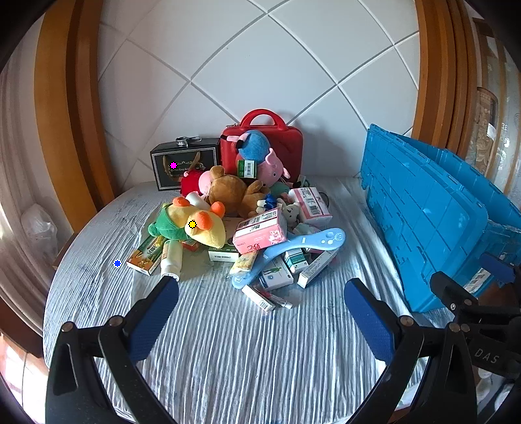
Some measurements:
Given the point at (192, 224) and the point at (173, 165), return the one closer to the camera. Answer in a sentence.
That would be the point at (192, 224).
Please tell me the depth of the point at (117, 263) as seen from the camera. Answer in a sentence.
The depth is 50.1 centimeters.
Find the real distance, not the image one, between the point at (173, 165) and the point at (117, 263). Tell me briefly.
41.6 centimeters or so.
